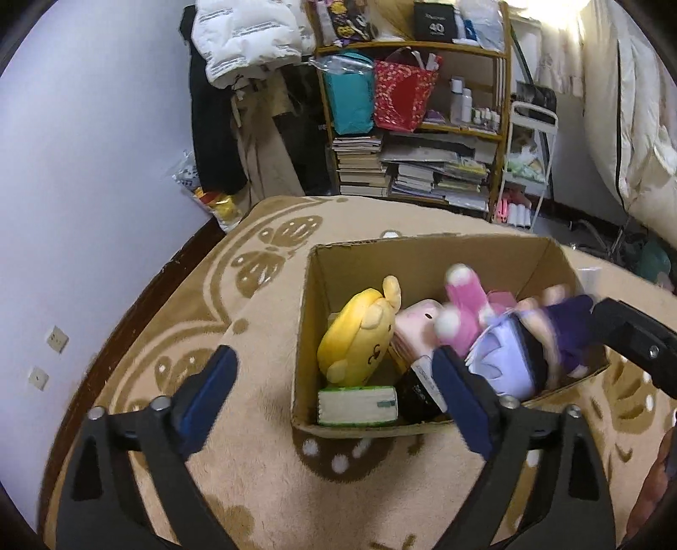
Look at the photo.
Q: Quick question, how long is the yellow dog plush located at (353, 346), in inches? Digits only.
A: 4.0
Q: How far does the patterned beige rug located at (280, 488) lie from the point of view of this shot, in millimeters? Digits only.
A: 183
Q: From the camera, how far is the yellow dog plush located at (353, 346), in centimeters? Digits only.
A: 19.7
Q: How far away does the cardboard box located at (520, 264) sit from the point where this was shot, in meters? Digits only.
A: 0.225
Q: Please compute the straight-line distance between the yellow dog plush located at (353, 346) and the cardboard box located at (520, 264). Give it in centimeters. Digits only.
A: 19.5
